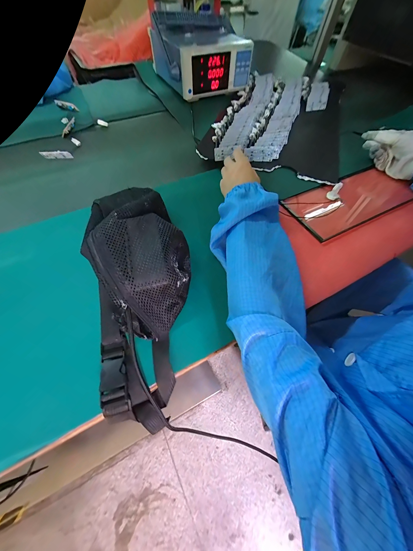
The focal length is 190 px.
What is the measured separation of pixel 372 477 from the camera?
12.8 centimetres

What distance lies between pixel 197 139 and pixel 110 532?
1.299 meters

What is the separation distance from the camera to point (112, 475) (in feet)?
2.415

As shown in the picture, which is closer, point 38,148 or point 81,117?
point 38,148

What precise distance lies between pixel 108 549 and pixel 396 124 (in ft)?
5.563

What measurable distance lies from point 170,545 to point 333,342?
92.3 centimetres

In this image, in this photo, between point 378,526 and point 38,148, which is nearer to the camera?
point 378,526

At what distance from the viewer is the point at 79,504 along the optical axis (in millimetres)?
706

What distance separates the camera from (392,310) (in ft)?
1.210

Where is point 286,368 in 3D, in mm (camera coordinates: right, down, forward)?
(78, 91, 189)

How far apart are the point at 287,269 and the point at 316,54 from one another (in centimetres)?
110.5

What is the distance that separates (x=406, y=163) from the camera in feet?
1.295

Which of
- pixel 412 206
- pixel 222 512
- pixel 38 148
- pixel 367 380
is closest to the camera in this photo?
pixel 367 380

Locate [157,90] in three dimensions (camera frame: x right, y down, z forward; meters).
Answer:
(-0.166, -0.626, 0.654)

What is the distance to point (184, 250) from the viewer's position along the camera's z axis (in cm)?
30.5

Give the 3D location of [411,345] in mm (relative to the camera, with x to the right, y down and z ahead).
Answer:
(214, 73, 201)

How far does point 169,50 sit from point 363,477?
89.4 centimetres

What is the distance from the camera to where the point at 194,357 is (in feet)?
0.869

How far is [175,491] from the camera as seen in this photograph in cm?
72.0

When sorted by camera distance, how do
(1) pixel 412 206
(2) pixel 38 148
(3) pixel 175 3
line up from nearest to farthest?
(1) pixel 412 206 < (2) pixel 38 148 < (3) pixel 175 3

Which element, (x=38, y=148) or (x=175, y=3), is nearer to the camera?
(x=38, y=148)

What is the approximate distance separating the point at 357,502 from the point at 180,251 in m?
0.285

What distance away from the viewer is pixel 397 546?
0.104 meters
